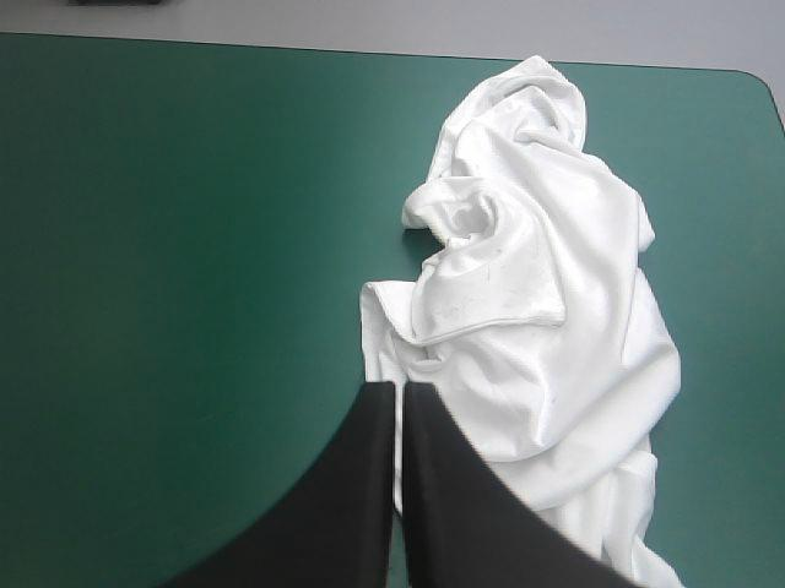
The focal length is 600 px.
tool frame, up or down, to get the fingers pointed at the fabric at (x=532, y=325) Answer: down
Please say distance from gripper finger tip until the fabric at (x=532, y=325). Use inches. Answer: roughly 12.7 in
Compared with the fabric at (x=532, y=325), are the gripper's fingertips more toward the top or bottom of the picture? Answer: bottom
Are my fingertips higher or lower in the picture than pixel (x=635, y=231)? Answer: lower
